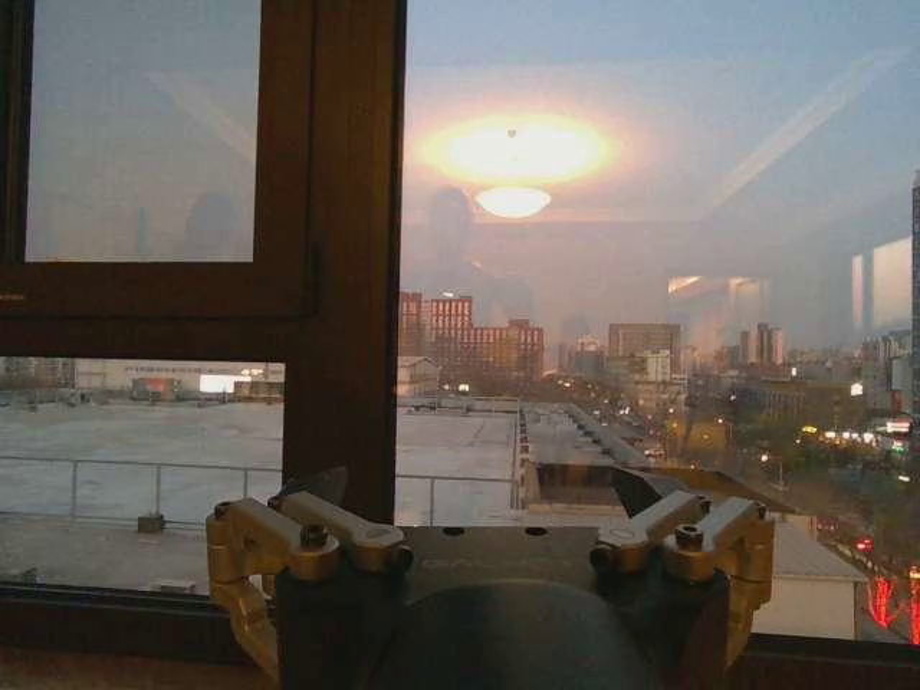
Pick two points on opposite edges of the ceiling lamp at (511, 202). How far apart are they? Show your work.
True size: about 7.1 cm
Opposite edges: (477, 202), (549, 202)
Size in pixels = 549 - 477 = 72 px
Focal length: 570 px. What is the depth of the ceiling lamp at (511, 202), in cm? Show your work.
Distance from the camera = focal length * true size / size in pixels = 570 * 7.1 / 72 = 56.2 cm
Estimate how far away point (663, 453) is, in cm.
58.0
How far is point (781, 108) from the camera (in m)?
0.549
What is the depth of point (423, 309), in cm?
56.5
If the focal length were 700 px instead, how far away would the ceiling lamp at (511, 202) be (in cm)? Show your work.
Distance from the camera = focal length * true size / size in pixels = 700 * 7.1 / 72 = 69.0 cm
